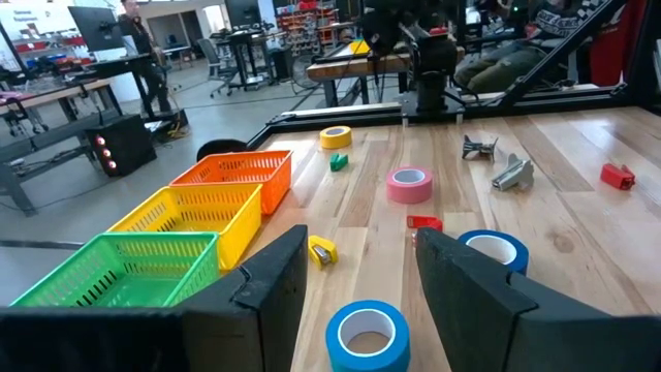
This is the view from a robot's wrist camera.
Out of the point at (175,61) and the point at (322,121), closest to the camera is the point at (322,121).
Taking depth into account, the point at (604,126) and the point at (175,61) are 585.7 centimeters apart.
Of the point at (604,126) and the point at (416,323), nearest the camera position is the point at (416,323).
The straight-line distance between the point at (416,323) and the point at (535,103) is 57.9 centimeters.
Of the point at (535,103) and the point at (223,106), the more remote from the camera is the point at (223,106).
